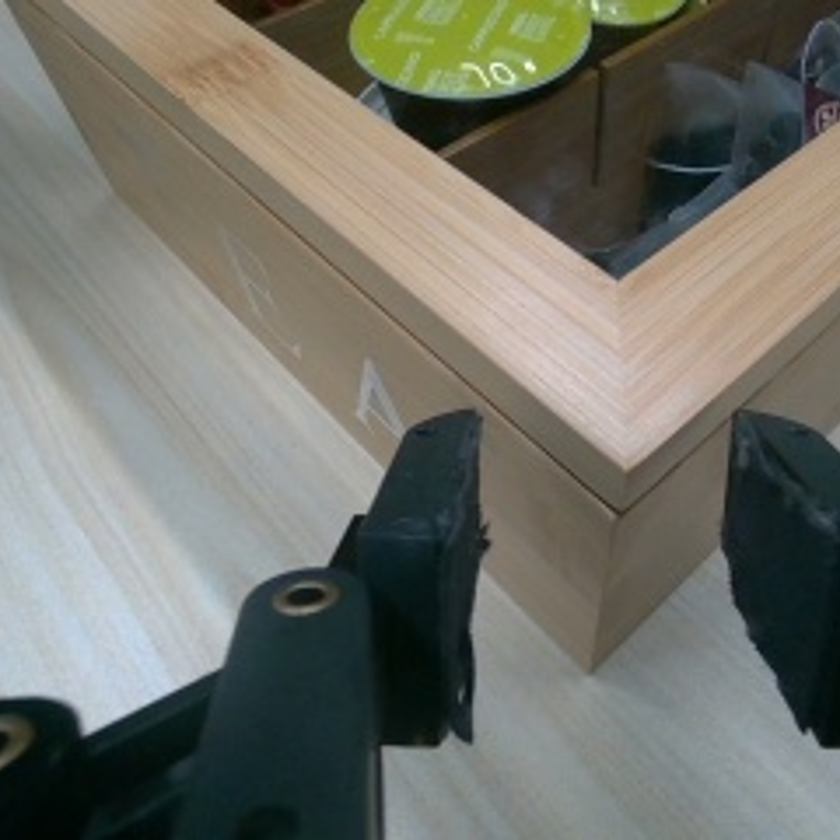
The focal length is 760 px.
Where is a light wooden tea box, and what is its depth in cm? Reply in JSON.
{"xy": [428, 306], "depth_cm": 11.3}
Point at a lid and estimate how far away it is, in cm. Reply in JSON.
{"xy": [470, 50], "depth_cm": 16.0}
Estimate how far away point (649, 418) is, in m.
0.102
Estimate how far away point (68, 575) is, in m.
0.181
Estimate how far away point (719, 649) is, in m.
0.170
